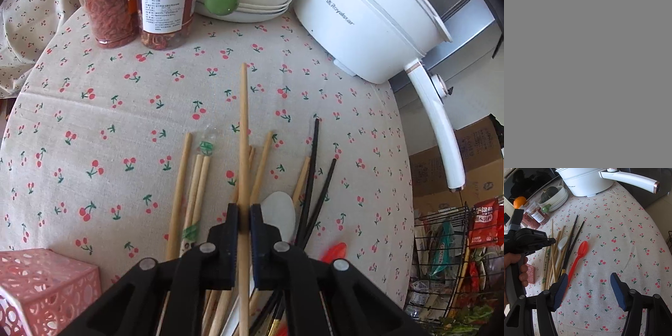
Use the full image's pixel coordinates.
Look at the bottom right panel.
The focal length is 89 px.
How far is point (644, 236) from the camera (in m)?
0.186
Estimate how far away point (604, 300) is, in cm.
16.3
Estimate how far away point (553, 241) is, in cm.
25.3
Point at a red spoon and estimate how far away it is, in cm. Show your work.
Pixel: (581, 251)
Edge pixels: (568, 286), (586, 241)
Span in pixels = √((586 - 568)² + (286 - 241)²) = 48 px
Real span ≈ 12.6 cm
Distance from the camera = focal length × real span / span in pixels = 89 × 12.6 / 48 = 23.4 cm
